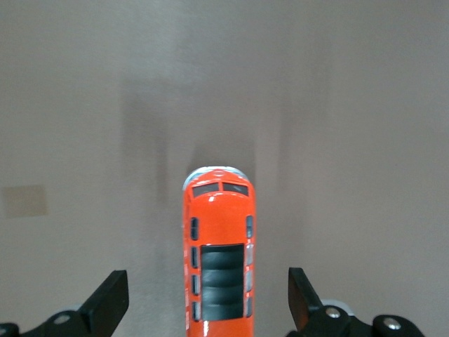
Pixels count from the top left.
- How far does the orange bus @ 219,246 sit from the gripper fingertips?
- My estimate: 0.02 m.
